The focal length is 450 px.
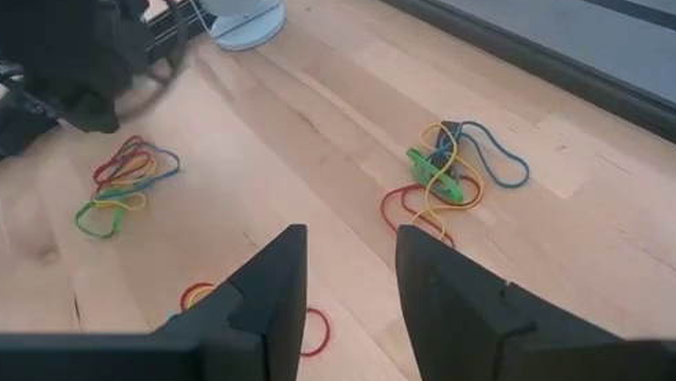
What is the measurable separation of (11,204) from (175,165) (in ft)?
0.69

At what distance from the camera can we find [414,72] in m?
0.48

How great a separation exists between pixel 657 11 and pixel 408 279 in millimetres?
2076

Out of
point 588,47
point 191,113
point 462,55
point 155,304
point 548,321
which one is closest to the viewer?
point 548,321

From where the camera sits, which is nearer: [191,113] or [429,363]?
[429,363]

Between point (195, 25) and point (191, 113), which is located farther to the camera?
point (195, 25)

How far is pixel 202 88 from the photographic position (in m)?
0.54

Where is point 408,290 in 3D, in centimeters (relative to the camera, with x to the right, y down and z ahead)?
(1.5, 2.2, 10.0)

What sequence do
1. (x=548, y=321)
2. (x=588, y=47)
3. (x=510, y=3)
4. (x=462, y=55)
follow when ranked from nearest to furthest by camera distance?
(x=548, y=321) → (x=462, y=55) → (x=588, y=47) → (x=510, y=3)

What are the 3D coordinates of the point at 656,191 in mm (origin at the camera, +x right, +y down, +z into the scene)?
(241, 1, 353)

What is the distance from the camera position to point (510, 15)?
1.84 metres

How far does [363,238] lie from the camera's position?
0.38m

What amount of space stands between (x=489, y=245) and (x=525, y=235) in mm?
28

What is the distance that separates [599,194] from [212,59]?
462mm

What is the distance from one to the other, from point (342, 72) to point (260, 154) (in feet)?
0.46

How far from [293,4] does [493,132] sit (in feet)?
1.14

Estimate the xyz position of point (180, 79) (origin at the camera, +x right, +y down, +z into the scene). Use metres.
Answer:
(-0.206, -0.145, 0.564)

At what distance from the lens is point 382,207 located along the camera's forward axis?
1.294ft

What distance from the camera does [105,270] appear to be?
41.3cm

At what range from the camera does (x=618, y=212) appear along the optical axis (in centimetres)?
35.0

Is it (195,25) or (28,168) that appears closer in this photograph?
(28,168)

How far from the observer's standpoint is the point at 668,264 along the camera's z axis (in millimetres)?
321

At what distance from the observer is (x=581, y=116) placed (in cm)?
40.7
